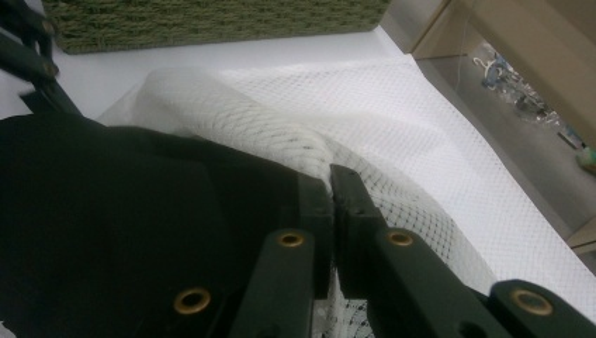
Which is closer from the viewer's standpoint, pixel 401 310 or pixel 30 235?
pixel 401 310

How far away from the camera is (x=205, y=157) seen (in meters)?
0.180

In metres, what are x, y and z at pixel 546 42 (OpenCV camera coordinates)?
(1.031, -0.524, 1.252)

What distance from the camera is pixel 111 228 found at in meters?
0.142

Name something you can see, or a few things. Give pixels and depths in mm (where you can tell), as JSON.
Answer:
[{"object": "black garment", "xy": [106, 211], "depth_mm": 148}, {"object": "mesh bag", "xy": [281, 134]}]

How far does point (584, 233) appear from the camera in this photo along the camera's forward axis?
1.477m

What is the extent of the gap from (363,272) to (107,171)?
5.92 inches

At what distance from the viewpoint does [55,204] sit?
144 mm

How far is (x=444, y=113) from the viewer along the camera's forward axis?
0.382m

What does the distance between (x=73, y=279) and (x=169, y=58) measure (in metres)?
0.226

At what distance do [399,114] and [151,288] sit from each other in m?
0.313

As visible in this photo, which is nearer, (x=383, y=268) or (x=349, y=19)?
(x=383, y=268)

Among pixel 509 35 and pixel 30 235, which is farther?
pixel 509 35

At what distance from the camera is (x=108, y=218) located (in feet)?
0.479

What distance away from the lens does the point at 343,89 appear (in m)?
0.344

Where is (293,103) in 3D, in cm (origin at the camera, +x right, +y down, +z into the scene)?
(-0.4, -6.7, 30.9)

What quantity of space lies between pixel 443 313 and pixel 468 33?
2152mm

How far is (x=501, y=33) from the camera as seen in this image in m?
1.371
